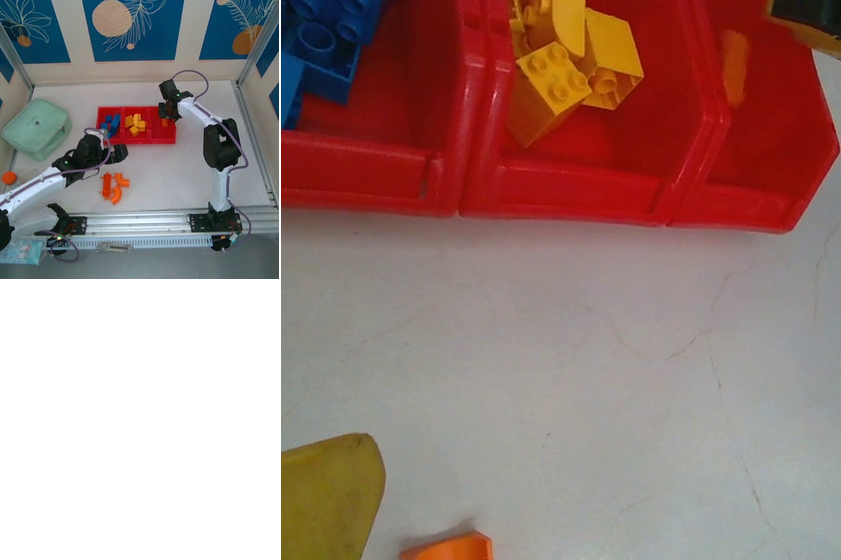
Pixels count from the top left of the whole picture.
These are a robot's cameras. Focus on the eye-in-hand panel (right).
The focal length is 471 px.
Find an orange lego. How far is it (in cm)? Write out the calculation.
Location: (448, 553)
Opposite edges: (404, 549), (491, 549)
Span in pixels = 491 - 404 = 87 px
Physical span ≈ 3.5 cm
Depth = focal length · physical span / span in pixels = 471 · 3.5 / 87 = 18.9 cm
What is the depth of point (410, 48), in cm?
21.9
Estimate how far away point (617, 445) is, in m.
0.252
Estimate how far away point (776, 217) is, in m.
0.323
